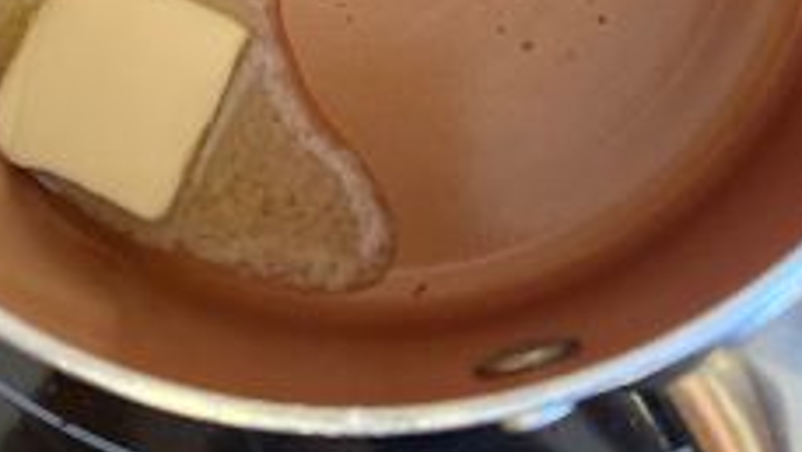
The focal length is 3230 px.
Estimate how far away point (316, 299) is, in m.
0.503
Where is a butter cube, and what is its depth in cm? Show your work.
Position in the image: (117, 85)
Edges: (40, 169), (190, 1)
Span in the image = √((190 - 40)² + (169 - 1)²) = 225 px
Actual span ≈ 3.5 cm
Depth = focal length × actual span / span in the image = 3230 × 3.5 / 225 = 50.2 cm
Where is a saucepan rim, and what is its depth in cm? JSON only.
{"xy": [523, 390], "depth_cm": 41.9}
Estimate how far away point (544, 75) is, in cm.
51.8
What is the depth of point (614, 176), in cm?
51.2
